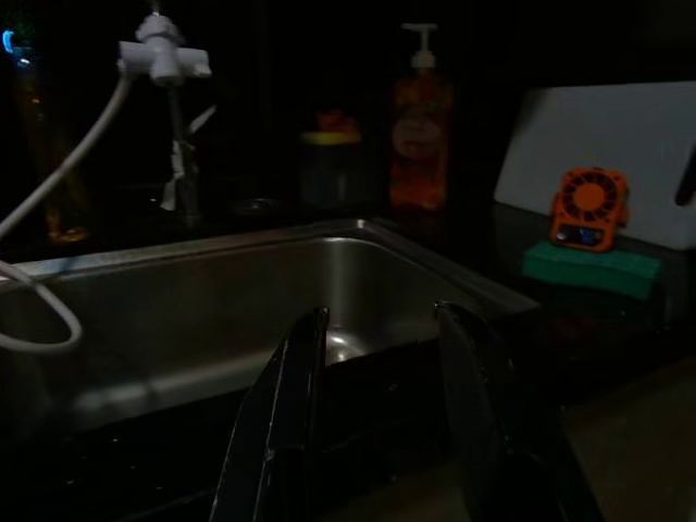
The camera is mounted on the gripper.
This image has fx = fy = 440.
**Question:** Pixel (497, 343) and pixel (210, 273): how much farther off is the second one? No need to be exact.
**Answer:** Looks like 52 cm.

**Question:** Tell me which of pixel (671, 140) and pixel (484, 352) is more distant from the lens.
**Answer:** The farther one is pixel (671, 140).

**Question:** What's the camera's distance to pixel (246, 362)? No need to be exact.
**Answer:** 64 cm, roughly.

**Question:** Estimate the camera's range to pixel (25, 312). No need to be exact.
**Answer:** I'd estimate 50 cm.

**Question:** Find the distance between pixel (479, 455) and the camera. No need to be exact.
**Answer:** That's 7 cm.

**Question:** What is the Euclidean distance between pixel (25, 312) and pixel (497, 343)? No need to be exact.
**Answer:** Best guess: 58 cm.

